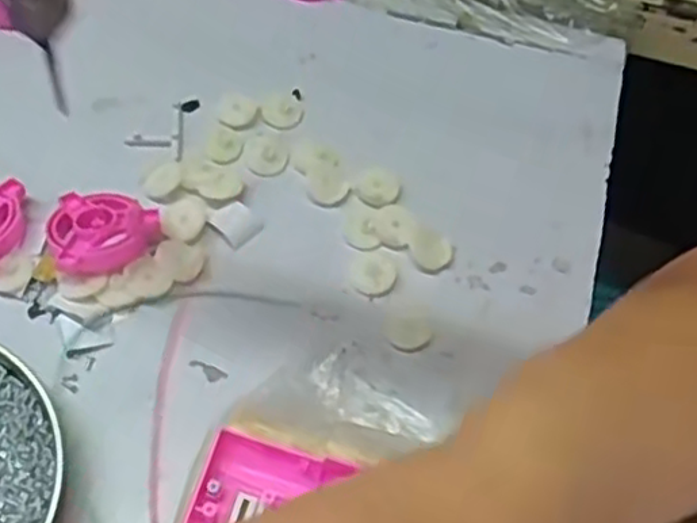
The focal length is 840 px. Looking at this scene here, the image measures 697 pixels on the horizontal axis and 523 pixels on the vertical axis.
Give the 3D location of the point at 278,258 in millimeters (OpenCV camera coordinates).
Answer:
(-36, -2, 431)

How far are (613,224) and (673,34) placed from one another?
1.763 ft

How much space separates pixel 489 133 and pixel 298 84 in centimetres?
11.7

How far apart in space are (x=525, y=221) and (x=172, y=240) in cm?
19.1

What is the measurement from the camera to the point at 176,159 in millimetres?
449

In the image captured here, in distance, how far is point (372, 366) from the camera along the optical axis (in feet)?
1.320

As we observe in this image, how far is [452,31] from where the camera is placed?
532mm

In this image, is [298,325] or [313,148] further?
[313,148]

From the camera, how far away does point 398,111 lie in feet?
1.637

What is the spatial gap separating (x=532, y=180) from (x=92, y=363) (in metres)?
0.264

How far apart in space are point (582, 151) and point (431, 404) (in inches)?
7.75

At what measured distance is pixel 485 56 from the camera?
20.88 inches

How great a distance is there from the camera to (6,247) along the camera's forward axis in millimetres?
399

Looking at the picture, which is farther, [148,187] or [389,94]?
[389,94]

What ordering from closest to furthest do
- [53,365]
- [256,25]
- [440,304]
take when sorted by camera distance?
[53,365] < [440,304] < [256,25]

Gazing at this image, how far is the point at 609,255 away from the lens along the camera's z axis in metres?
1.093

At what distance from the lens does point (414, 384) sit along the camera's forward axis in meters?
0.400

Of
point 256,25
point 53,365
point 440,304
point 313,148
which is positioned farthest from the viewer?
point 256,25

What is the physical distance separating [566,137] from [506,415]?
1.039 ft

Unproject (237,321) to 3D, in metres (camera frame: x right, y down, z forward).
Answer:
(-0.054, 0.029, 0.406)

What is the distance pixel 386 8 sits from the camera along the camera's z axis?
547 millimetres

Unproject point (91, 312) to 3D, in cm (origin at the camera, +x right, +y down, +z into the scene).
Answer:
(-12.3, 2.4, 39.6)

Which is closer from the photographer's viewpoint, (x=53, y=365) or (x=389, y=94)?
(x=53, y=365)
